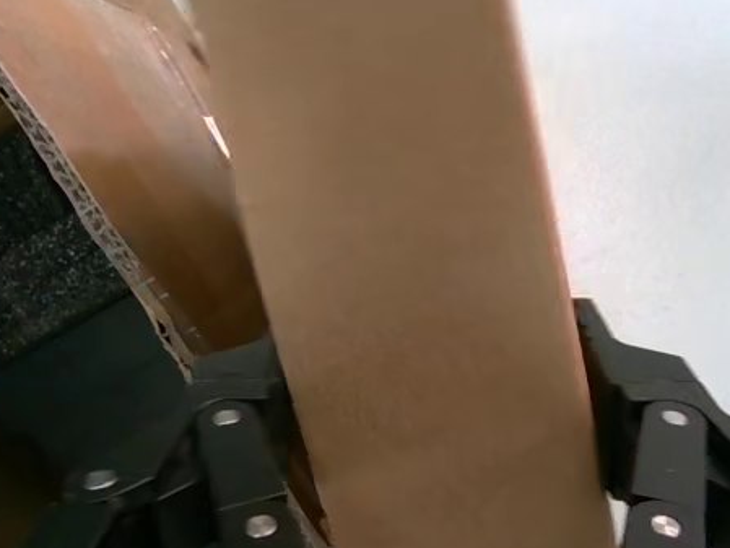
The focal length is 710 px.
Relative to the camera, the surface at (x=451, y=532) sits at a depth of fourteen centimetres.
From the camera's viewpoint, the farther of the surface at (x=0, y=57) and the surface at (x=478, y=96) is the surface at (x=0, y=57).
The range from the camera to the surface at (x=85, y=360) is forty centimetres.
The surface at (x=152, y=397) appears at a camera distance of forty-one centimetres.
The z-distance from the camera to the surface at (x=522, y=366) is thirteen centimetres.
